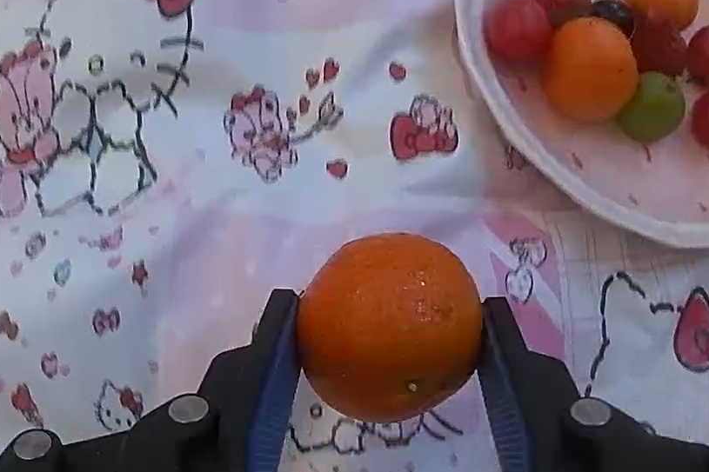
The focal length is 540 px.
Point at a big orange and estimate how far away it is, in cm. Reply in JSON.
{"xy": [391, 312], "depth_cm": 9.9}
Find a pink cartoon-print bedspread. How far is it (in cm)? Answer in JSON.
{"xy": [158, 64], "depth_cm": 20.5}
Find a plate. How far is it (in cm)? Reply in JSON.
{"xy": [680, 194], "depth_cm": 22.0}
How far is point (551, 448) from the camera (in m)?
0.071
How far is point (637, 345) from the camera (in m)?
0.188
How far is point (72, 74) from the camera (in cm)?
19.6
